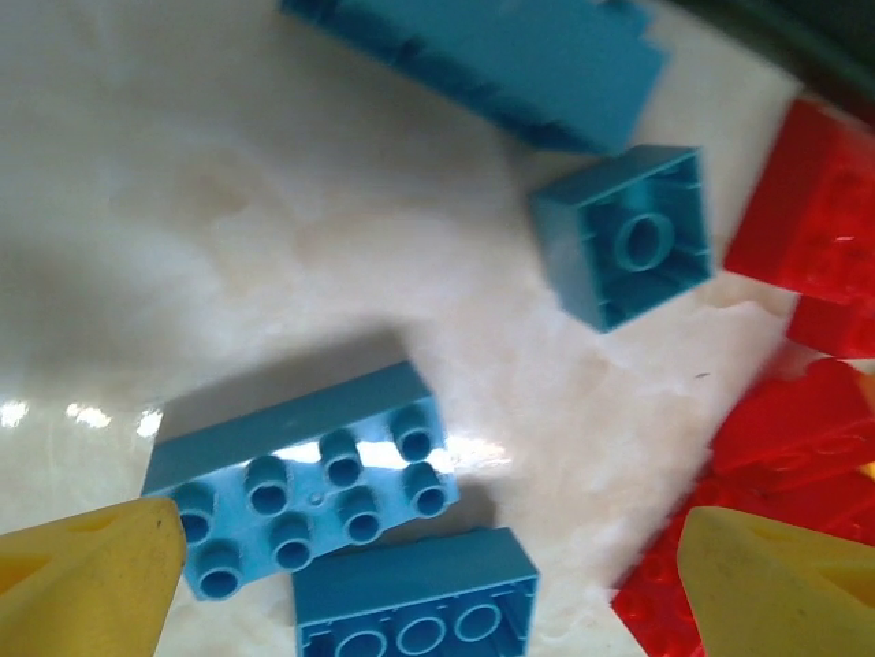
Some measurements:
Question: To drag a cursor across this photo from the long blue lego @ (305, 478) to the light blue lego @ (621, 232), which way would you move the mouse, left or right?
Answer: right

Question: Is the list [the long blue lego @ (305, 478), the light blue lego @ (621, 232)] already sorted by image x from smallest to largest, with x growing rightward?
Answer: yes

